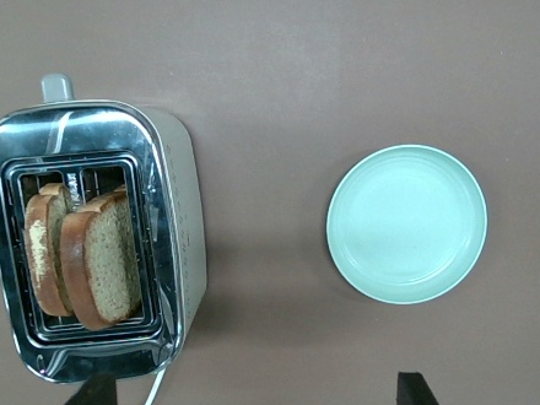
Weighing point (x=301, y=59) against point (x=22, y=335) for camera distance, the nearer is point (x=22, y=335).
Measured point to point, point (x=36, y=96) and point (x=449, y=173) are 505mm apart.
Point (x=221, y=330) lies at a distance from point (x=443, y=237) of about 307mm.
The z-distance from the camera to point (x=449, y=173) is 573mm.
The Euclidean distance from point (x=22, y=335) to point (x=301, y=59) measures 409mm.
